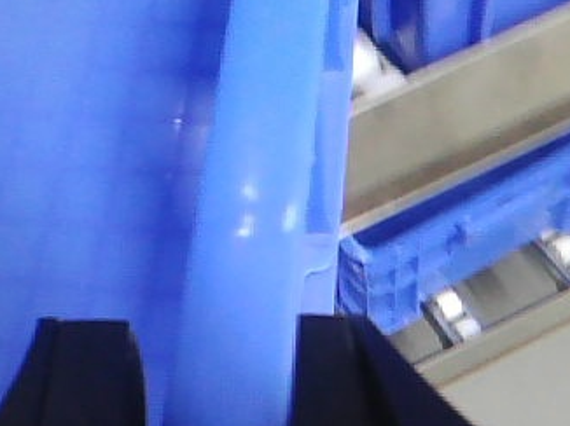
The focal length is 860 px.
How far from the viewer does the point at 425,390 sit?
9.5 centimetres

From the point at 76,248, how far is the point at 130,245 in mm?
19

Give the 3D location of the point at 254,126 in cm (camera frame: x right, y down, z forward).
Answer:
(-0.4, -1.1, 10.5)

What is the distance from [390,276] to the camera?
0.898 meters

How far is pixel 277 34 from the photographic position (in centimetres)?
11.3

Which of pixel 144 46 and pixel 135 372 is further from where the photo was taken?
pixel 144 46

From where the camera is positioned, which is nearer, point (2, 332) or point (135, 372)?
point (135, 372)

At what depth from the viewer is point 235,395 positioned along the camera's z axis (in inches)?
3.85

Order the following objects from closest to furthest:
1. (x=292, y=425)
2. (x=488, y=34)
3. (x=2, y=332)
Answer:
(x=292, y=425)
(x=2, y=332)
(x=488, y=34)

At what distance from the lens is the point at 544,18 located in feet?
1.431

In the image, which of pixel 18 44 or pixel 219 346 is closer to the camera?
pixel 219 346

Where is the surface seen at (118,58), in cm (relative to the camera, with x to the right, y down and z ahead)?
(-6.7, -6.2, 34.0)

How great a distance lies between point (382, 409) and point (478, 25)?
0.354 m

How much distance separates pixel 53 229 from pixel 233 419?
0.728ft

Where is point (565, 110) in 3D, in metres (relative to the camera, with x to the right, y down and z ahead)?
(0.153, -0.057, 0.496)

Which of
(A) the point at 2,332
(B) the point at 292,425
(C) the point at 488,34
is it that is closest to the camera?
(B) the point at 292,425

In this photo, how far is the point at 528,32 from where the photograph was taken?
1.428 feet

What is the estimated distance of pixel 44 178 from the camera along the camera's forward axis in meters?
0.315

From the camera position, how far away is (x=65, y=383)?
96 millimetres

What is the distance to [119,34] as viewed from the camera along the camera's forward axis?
1.122ft

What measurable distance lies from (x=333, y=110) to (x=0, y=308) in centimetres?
13.7

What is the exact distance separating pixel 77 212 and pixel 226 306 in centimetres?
21.3
